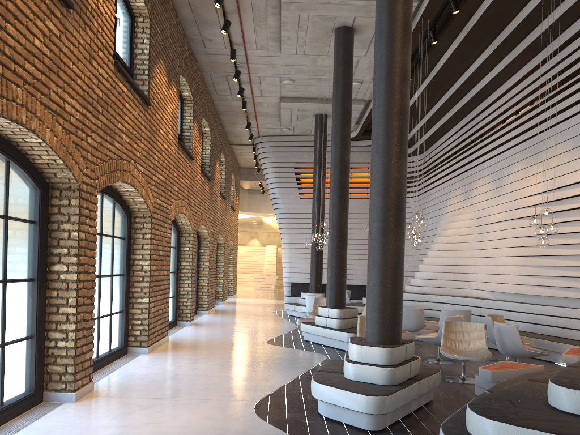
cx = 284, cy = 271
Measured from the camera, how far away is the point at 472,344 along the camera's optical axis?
6948mm

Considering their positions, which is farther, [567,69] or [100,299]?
[567,69]

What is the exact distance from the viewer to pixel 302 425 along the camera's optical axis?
183 inches

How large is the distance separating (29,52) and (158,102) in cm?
425

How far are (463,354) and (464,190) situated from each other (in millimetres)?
6676

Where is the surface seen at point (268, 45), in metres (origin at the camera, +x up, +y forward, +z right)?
(4.79, 10.57, -0.34)

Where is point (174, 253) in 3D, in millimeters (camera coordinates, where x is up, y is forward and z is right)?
(419, 11570, -2536)

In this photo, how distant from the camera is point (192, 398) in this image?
5420 millimetres

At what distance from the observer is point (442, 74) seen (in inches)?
430

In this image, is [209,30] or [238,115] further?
[238,115]

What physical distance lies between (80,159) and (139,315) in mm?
3416

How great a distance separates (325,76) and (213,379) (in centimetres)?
872

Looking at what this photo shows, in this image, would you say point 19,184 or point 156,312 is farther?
point 156,312

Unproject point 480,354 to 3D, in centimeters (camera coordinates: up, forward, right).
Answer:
(-111, 666, 261)

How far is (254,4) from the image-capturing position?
893 centimetres

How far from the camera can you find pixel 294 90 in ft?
43.5

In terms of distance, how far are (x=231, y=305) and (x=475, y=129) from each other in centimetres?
1023

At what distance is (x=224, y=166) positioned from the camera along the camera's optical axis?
18099mm

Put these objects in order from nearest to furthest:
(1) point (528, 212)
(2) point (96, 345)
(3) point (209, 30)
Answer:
1. (2) point (96, 345)
2. (1) point (528, 212)
3. (3) point (209, 30)

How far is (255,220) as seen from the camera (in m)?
35.8

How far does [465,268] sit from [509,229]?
6.24 feet

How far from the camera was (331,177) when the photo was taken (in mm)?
9485

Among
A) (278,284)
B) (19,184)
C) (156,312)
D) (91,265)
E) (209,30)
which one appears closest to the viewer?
(19,184)
